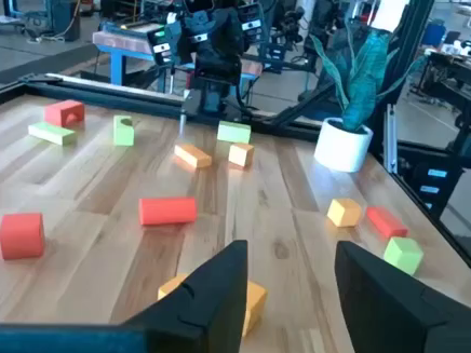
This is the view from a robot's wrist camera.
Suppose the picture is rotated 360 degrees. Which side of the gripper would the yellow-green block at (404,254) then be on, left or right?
right

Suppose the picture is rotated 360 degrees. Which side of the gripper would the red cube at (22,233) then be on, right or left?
left

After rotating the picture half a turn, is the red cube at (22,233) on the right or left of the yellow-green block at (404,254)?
right

